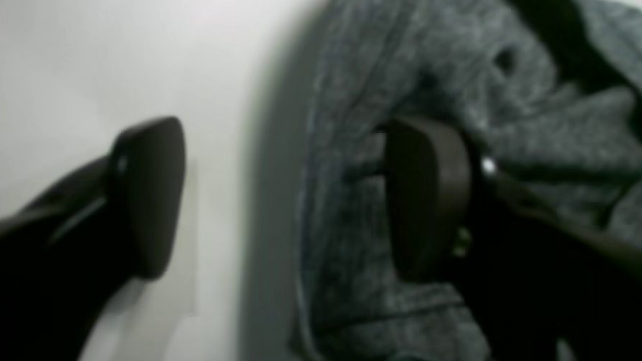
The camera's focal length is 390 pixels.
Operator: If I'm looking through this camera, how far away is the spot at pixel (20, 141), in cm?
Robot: 11.2 cm
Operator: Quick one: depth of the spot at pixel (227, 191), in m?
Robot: 0.141 m
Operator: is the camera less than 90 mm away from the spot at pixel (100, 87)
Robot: No
